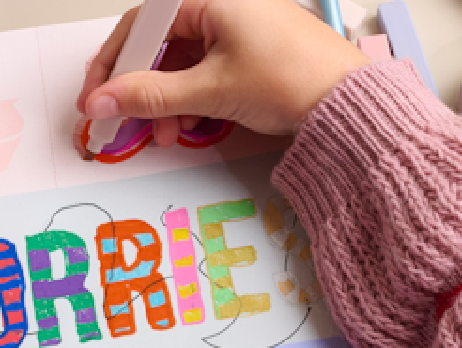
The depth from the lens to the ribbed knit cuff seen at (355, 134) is 22 inches.
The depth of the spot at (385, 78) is 23 inches.
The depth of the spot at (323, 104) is 23 inches.
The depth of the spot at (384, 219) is 22 inches.
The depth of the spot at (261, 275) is 23 inches.
